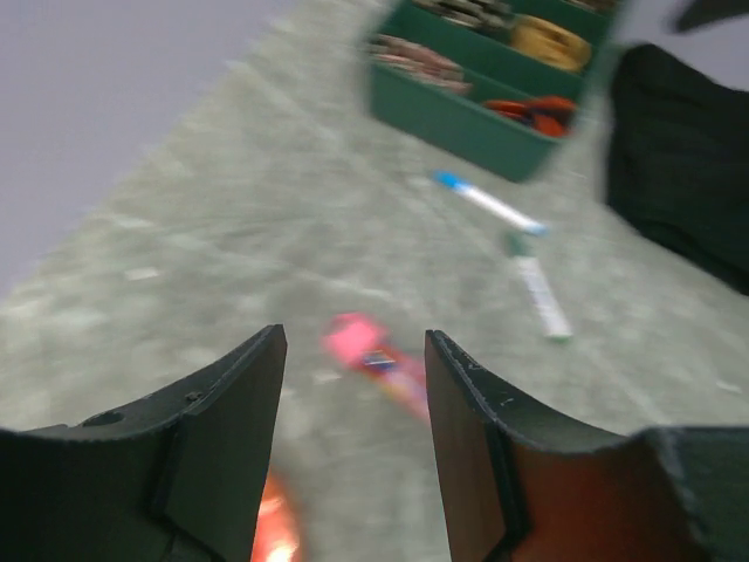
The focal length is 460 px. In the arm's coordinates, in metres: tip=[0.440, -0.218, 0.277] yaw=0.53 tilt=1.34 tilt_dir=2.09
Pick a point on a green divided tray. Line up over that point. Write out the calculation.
Green divided tray: at (453, 122)
Where the gripper would land: (345, 443)
Offset right in the image ≈ 0.099 m
Offset up in the image ≈ 0.311 m
Image right, in the arm's axes = (cos(yaw), sin(yaw)) = (cos(0.53), sin(0.53)) = (0.863, 0.506)
Image up, in the arm's axes = (-sin(yaw), cos(yaw)) = (-0.506, 0.863)
Move = offset right × image right + offset up × image up = 0.099 × (0.863, 0.506) + 0.311 × (-0.506, 0.863) = (-0.072, 0.318) m
Goal = tip + move = (0.440, -0.218) + (-0.072, 0.318) = (0.368, 0.100) m
Distance to move = √((-0.072)² + 0.318²) = 0.326 m
Lined up already (within 0.02 m)? 0.326 ≥ 0.02, so no
